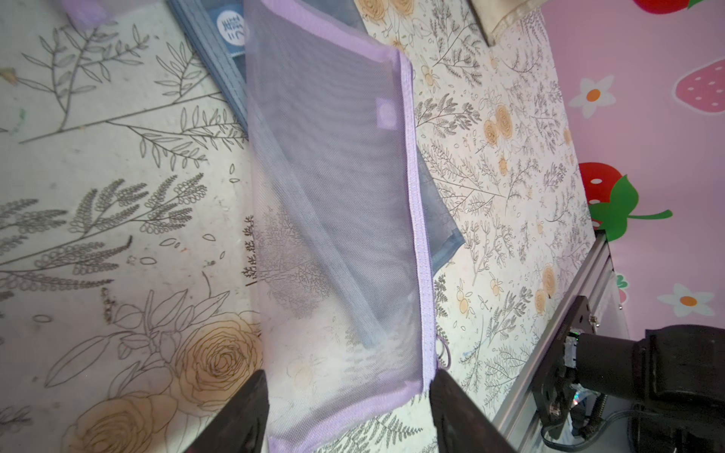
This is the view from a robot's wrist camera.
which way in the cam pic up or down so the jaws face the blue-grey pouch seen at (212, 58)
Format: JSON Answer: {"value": "up"}
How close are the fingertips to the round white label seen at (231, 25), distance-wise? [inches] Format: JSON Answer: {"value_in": 6.7}
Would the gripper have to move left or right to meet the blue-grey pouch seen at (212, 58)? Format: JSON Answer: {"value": "left"}
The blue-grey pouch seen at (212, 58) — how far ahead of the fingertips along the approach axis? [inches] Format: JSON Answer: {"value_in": 3.4}
